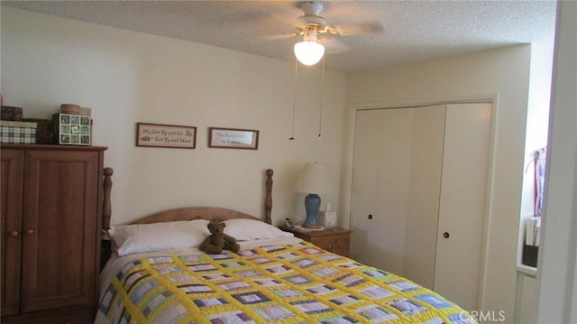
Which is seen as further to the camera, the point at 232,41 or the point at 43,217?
the point at 232,41

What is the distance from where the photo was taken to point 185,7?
2.53 metres

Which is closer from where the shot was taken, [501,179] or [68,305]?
[68,305]

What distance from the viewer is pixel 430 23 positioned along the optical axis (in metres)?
2.57

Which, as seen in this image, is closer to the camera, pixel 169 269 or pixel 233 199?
pixel 169 269

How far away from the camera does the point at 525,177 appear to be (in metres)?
2.97

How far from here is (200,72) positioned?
3465mm

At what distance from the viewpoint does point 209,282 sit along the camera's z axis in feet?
7.51

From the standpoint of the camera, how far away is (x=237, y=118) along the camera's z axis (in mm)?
3693

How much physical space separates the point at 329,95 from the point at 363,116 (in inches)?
17.4

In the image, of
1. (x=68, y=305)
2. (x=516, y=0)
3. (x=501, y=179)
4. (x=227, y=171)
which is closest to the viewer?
(x=516, y=0)

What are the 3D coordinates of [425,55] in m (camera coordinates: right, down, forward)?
(1.20, -0.94, 3.46)

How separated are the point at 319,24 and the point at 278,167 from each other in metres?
1.88

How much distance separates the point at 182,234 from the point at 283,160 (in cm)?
139

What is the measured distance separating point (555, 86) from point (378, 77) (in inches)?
146

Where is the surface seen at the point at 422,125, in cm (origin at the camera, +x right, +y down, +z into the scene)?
(125, -34, 369)

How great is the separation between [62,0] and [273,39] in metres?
1.47

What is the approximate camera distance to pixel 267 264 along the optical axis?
2.71m

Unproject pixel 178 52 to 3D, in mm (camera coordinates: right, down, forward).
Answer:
(-938, -926, 3342)

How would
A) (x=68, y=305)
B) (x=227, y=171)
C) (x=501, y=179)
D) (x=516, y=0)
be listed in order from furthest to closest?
(x=227, y=171), (x=501, y=179), (x=68, y=305), (x=516, y=0)

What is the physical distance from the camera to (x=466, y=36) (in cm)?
285

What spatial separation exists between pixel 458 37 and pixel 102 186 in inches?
109

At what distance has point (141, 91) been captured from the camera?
3197 mm
